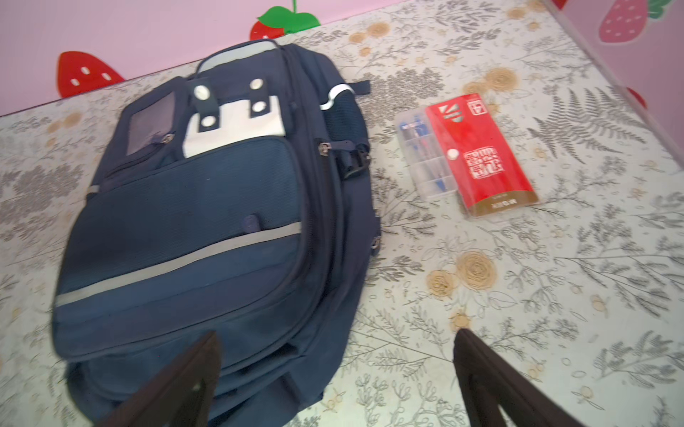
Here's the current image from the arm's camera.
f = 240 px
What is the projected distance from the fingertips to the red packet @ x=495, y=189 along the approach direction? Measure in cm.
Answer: 19.6
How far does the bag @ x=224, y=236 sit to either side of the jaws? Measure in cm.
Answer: 9.6 to the left
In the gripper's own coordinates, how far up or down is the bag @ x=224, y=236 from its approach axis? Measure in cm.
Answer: 2.7 down
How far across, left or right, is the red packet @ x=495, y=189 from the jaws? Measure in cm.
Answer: 18.7 to the right
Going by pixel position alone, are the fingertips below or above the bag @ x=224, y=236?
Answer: below
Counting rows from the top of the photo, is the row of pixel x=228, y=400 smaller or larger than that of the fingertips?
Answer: larger
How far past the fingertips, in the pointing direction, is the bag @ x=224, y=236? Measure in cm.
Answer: 11.5
